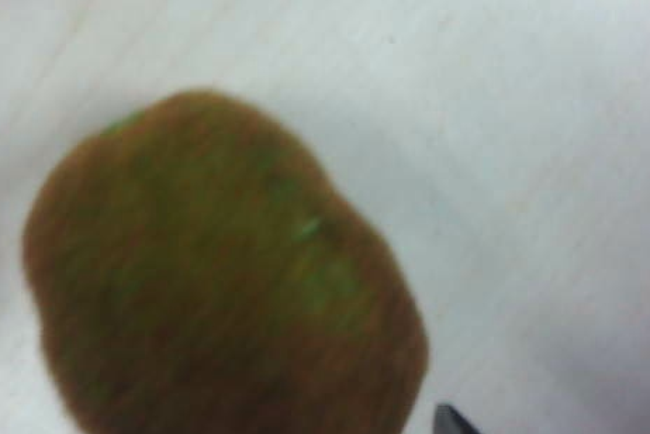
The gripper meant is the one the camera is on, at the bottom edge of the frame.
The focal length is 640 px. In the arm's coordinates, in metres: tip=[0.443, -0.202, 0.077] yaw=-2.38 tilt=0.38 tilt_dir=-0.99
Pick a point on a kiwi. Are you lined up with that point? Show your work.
Kiwi: at (222, 290)
Spot straight below the gripper: (186, 386)
Gap right in the picture ≈ 0.006 m
Gap up in the picture ≈ 0.015 m
Picture right, in the arm's axes = (cos(yaw), sin(yaw)) = (cos(-2.38), sin(-2.38)) = (-0.724, -0.690)
Picture up, in the arm's axes = (-sin(yaw), cos(yaw)) = (0.690, -0.724)
Move = gap right × picture right + gap up × picture up = 0.006 × (-0.724, -0.690) + 0.015 × (0.690, -0.724) = (0.006, -0.015) m
Goal = tip + move = (0.443, -0.202) + (0.006, -0.015) = (0.449, -0.217) m
Length of the move = √(0.006² + (-0.015)²) = 0.016 m
Lined up (within 0.02 m)? 0.016 < 0.02, so yes
